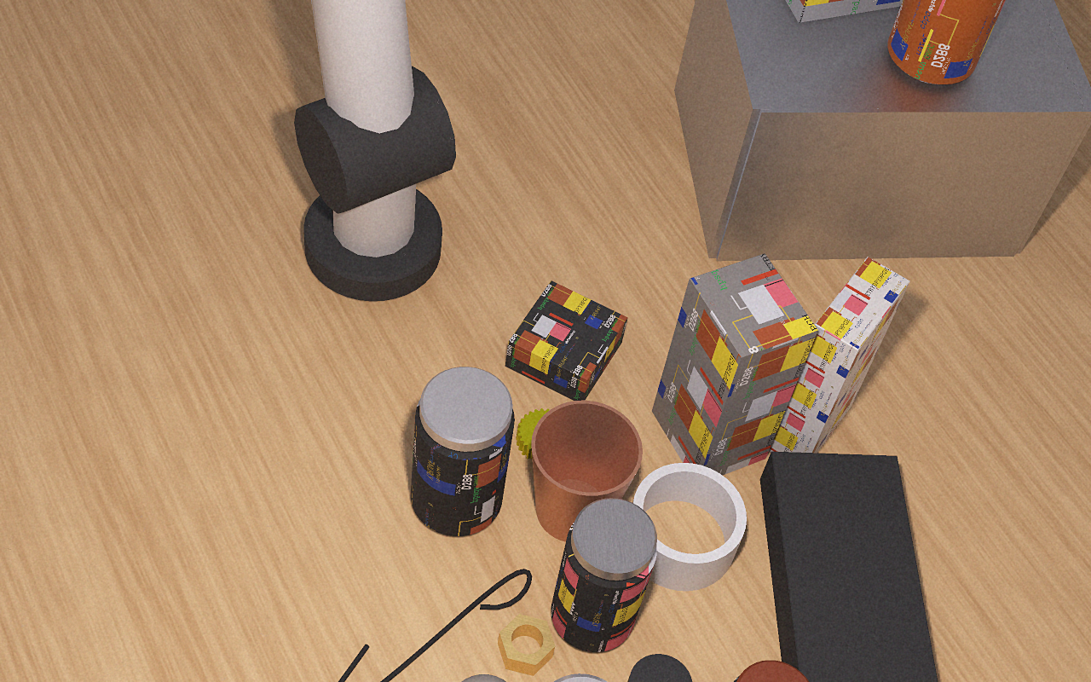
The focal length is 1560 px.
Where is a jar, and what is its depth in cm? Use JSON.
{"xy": [461, 450], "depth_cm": 116.3}
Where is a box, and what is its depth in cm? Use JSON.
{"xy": [566, 342], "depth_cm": 134.7}
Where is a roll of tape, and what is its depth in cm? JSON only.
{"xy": [707, 497], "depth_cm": 129.4}
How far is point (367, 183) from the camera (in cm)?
127.8
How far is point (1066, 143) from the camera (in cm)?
138.2
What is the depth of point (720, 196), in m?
1.422
